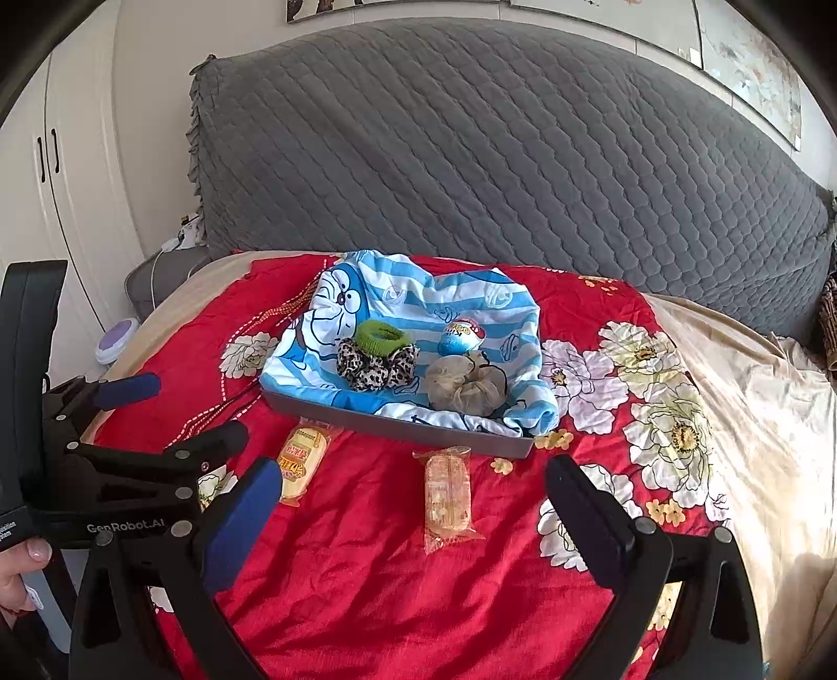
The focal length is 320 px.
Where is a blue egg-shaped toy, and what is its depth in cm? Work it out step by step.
Pixel: (460, 335)
Opposite edges: (440, 338), (485, 335)
Span in pixels = sqrt((485 - 440)^2 + (338 - 335)^2) = 45 px
Actual span ≈ 5.6 cm
Distance from the camera = focal length * actual span / span in pixels = 320 * 5.6 / 45 = 39.8 cm
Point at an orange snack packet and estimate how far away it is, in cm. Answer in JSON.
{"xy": [447, 491], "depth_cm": 25.3}
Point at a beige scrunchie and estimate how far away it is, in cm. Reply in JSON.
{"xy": [463, 389], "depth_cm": 31.2}
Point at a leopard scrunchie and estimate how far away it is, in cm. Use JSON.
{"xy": [373, 364], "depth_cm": 37.4}
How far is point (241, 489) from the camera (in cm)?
8.2
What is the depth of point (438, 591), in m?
0.210
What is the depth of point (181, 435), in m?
0.315
